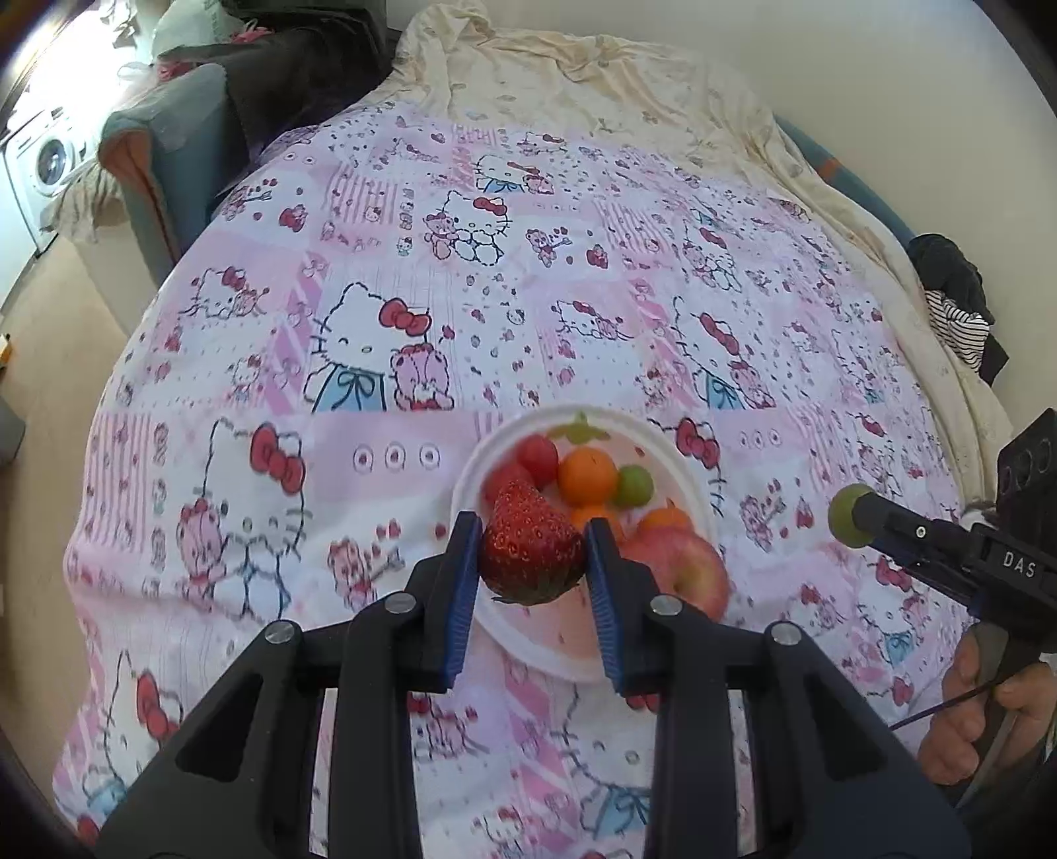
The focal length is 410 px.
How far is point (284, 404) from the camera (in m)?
0.24
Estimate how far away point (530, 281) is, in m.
0.38
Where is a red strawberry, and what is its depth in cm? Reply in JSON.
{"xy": [529, 552], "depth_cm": 10.8}
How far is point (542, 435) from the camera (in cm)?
28.3
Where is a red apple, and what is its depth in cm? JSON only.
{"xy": [691, 572], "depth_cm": 20.8}
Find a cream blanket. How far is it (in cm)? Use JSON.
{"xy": [595, 86], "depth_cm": 87.6}
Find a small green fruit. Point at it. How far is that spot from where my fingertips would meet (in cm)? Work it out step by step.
Where the fingertips would meet: pixel (530, 530), depth ≈ 13.1 cm
Small green fruit: pixel (635, 486), depth ≈ 28.7 cm
Ahead = object depth - fingertip depth = 28.7 - 13.1 = 15.6 cm
Right of the fingertips ≈ 7.6 cm
Down from the fingertips ≈ 1.0 cm
Distance = √(ahead² + right² + down²) = √(15.6² + 7.6² + 1.0²) = 17.4 cm
